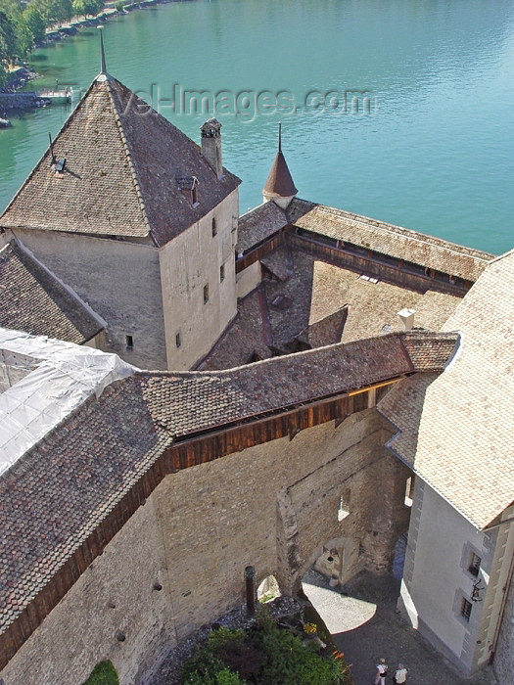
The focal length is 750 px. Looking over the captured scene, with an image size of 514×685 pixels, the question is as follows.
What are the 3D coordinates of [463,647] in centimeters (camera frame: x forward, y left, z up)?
(1833, -508, -750)

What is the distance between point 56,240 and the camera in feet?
67.9

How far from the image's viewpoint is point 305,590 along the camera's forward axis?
2172 cm

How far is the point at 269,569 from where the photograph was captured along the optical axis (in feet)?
62.8

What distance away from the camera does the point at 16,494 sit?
12672 mm

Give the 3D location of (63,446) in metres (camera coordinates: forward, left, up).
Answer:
(13.73, 3.57, -1.92)

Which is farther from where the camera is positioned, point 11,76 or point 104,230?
point 11,76

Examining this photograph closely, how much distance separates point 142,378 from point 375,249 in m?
12.0

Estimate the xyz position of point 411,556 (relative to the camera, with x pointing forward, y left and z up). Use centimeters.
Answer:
(1912, -397, -549)

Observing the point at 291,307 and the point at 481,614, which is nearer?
the point at 481,614

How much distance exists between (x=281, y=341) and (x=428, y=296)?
4.93 m

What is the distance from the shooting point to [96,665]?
14.5 m

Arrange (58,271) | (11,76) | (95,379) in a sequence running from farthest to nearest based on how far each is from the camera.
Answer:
(11,76) → (58,271) → (95,379)

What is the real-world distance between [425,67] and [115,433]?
221ft

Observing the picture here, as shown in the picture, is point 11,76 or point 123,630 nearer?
point 123,630

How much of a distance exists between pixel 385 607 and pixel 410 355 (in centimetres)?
736

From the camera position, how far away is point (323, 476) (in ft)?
62.0

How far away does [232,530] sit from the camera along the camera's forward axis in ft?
57.8

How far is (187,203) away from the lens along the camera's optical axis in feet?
69.4

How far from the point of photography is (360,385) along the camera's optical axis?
57.7 ft

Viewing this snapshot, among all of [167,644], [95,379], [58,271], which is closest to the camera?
[95,379]

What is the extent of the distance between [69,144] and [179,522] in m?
11.0

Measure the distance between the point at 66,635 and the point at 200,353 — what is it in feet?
37.0
